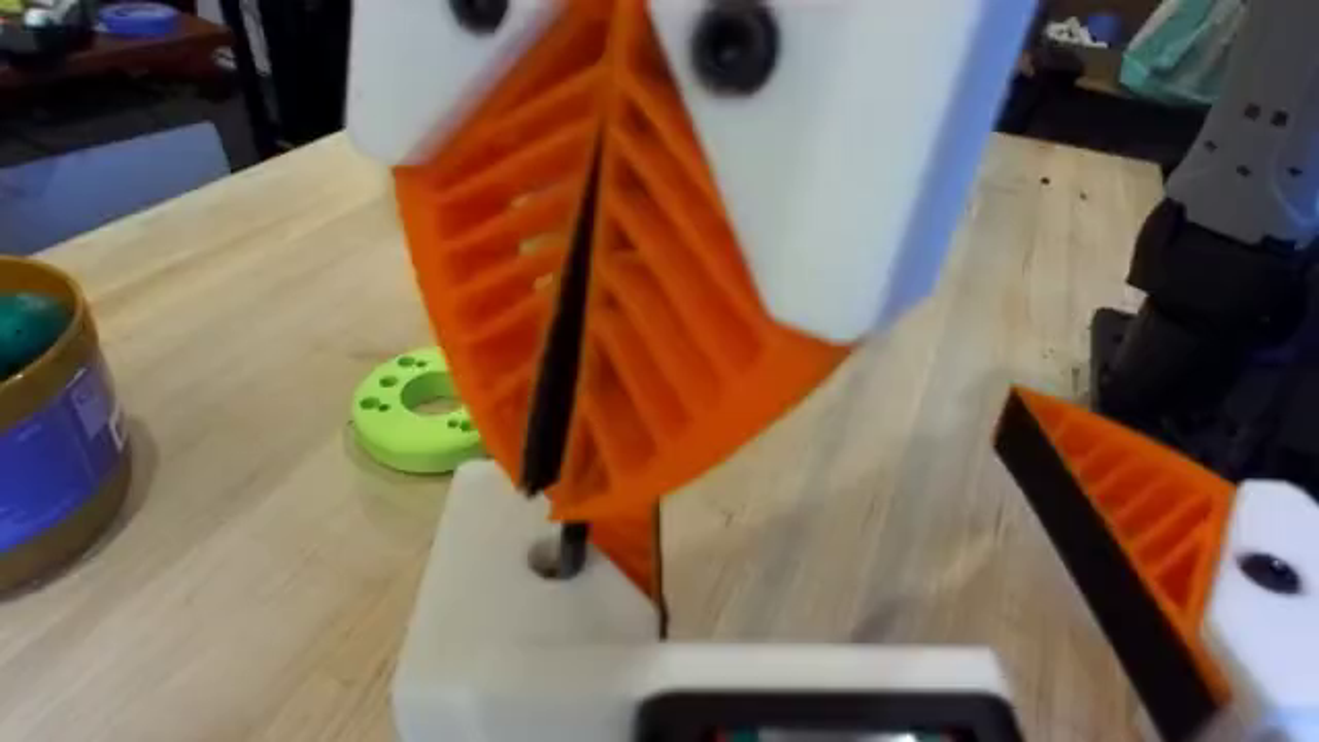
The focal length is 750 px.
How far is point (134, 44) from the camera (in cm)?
125.5
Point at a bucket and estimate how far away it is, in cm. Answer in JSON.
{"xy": [52, 442], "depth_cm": 29.8}
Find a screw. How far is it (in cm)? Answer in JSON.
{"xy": [573, 541], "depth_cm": 12.9}
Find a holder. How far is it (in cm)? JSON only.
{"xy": [518, 627], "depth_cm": 11.8}
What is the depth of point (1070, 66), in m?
1.543
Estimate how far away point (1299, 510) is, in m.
0.152
